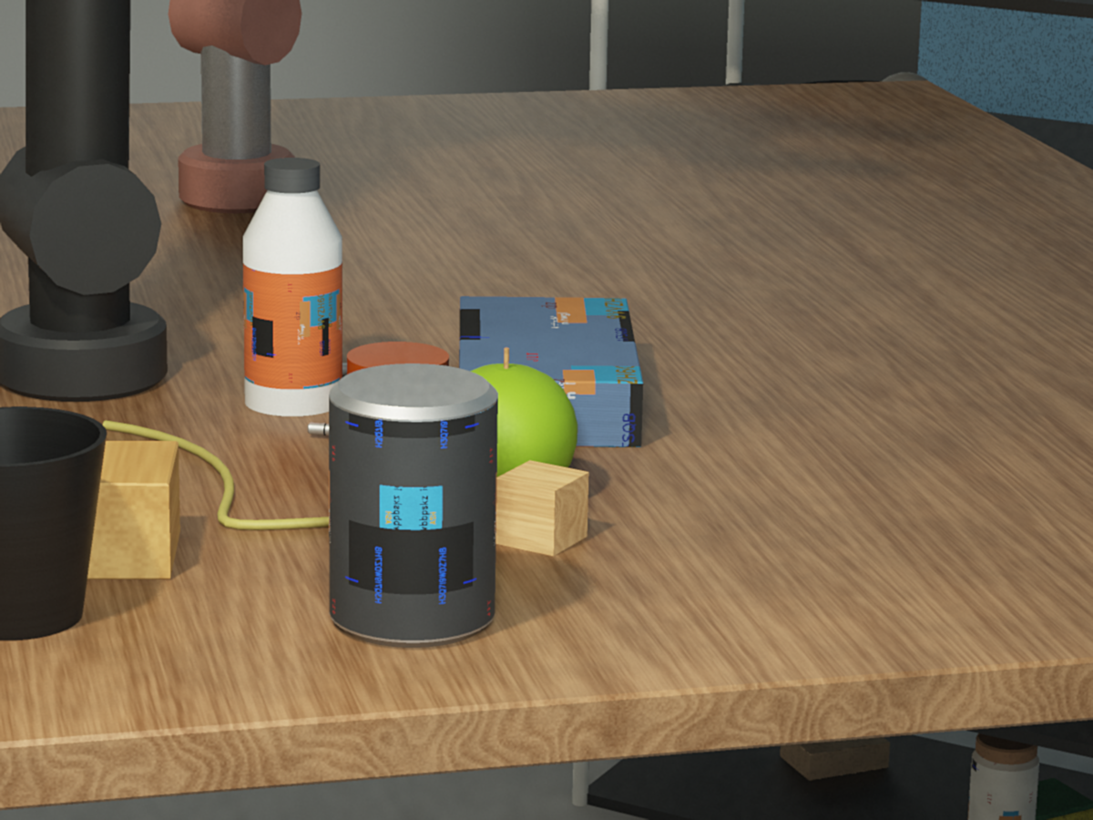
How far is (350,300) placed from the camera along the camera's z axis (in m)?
1.85

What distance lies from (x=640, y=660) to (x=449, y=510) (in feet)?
0.35

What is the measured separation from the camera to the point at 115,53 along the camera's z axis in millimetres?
1608

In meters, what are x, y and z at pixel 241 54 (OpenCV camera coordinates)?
(-0.207, -0.242, 2.029)

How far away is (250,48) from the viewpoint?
79.65 inches

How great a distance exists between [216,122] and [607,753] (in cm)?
89.9

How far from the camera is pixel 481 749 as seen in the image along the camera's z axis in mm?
1249

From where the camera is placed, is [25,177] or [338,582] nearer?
[338,582]

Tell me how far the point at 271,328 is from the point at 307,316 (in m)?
0.02

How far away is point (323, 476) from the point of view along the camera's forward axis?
1.52 m

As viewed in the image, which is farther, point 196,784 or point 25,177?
point 25,177

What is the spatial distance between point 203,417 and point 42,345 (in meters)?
0.10

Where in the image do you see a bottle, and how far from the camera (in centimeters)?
(291,294), 159.9 centimeters

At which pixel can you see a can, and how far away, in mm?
[413,504], 1280 mm

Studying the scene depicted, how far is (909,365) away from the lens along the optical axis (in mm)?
1735

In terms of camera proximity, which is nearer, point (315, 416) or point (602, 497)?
point (602, 497)

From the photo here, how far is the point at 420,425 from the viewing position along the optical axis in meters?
1.27

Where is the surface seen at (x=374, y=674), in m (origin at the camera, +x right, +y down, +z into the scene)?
(-0.073, 0.113, 1.274)

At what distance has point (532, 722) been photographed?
1.25 meters
